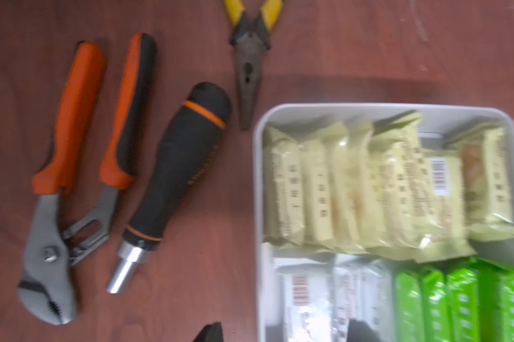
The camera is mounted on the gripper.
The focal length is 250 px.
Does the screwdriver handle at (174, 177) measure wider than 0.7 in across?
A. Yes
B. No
A
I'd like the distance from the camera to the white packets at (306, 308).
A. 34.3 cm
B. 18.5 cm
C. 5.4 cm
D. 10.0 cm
B
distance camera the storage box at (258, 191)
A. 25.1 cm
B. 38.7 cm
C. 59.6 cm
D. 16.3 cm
D
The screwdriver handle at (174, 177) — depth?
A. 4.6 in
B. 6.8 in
B
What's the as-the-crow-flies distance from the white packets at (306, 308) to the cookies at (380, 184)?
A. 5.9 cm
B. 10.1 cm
B
